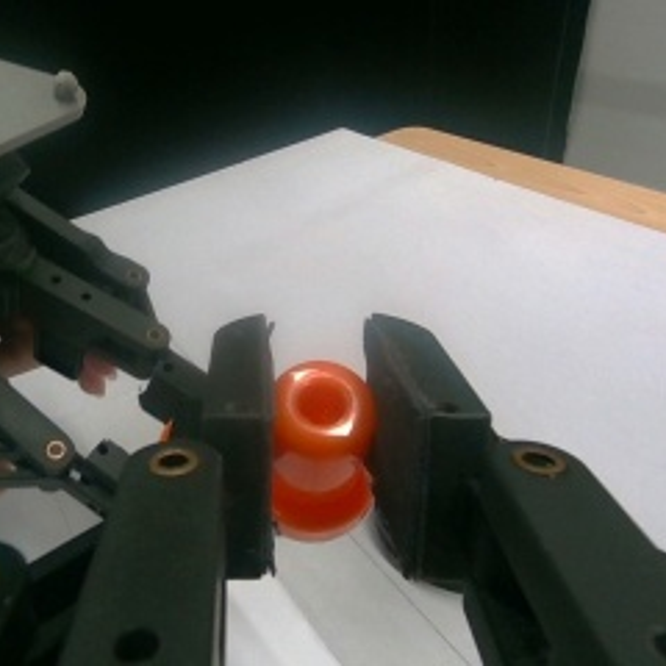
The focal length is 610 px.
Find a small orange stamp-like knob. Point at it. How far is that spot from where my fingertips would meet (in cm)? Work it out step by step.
Where the fingertips would meet: pixel (313, 367), depth ≈ 11.2 cm
Small orange stamp-like knob: pixel (326, 412), depth ≈ 9.4 cm
Forward = object depth - fingertip depth = 9.4 - 11.2 = -1.8 cm
Right of the fingertips ≈ 0.1 cm
Down from the fingertips ≈ 0.6 cm
Straight-line distance = sqrt(forward^2 + right^2 + down^2) = sqrt((-1.8)^2 + 0.1^2 + 0.6^2) = 1.9 cm
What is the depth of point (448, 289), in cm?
36.0
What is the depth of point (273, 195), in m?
0.500
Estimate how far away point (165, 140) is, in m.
0.703
